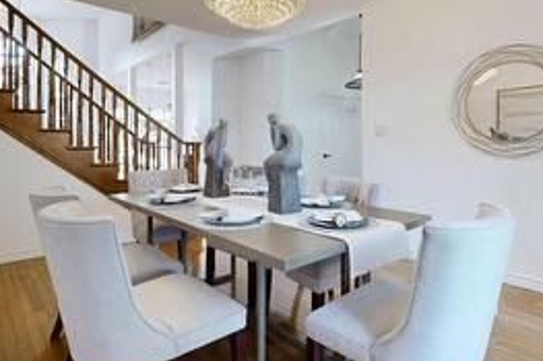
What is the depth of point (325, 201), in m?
2.230
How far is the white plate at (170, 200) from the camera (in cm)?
229.3
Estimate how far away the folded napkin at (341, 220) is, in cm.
178.1
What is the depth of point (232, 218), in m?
1.823
